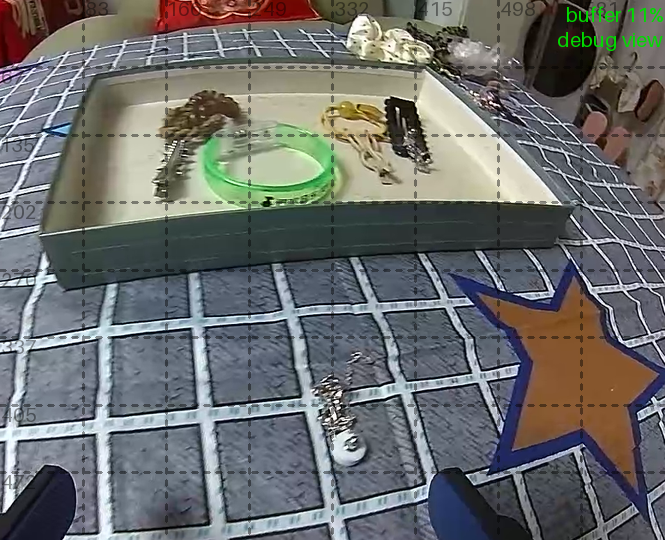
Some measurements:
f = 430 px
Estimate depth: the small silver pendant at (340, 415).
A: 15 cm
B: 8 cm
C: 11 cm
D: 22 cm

A

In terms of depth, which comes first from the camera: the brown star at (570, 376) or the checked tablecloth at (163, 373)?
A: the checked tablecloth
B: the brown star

A

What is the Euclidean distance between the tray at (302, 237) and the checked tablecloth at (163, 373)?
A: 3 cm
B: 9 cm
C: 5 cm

B

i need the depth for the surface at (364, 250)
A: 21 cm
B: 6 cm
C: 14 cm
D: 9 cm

A

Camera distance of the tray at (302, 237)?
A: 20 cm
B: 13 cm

A

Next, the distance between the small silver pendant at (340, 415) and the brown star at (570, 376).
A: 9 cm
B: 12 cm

B

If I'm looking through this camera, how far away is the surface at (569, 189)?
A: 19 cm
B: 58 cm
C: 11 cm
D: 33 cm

D

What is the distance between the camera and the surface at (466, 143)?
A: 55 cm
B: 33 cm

B

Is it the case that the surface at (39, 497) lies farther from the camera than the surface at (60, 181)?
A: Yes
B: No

B

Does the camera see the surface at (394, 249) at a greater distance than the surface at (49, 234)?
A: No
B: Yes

B

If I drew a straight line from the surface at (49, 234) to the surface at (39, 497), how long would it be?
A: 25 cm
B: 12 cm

B

